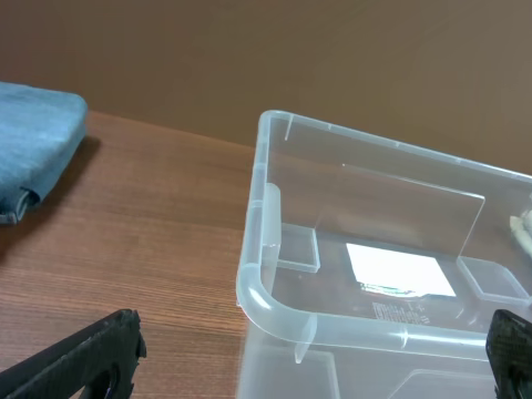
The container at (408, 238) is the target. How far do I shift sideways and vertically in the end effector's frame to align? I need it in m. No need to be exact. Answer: 0.12 m to the right; 0.18 m down
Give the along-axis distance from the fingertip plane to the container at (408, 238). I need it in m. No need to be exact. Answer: About 0.32 m
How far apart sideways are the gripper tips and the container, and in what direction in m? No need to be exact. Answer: 0.12 m to the right
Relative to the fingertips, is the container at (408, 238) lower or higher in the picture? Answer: Higher
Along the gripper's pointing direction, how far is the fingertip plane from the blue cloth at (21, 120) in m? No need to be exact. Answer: About 0.31 m
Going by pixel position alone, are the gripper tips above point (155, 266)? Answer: No
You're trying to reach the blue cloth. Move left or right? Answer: Left
